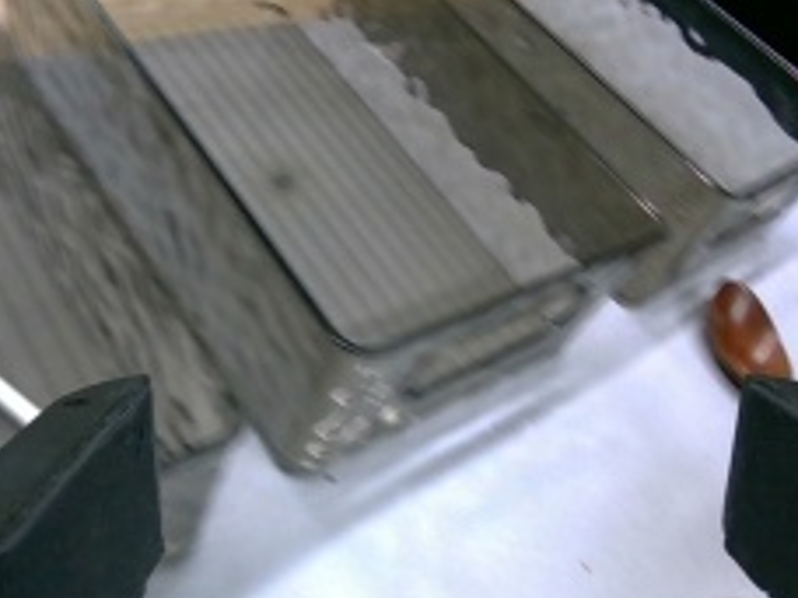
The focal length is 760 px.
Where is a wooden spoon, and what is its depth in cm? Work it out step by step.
Position in the image: (743, 337)
Opposite edges: (715, 348), (772, 322)
Size in pixels = √((772 - 715)² + (348 - 322)²) = 63 px
Actual size ≈ 3.1 cm
Distance = focal length · actual size / size in pixels = 760 · 3.1 / 63 = 37.4 cm
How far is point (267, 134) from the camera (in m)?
0.357
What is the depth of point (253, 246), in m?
0.221
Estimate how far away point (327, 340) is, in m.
0.205
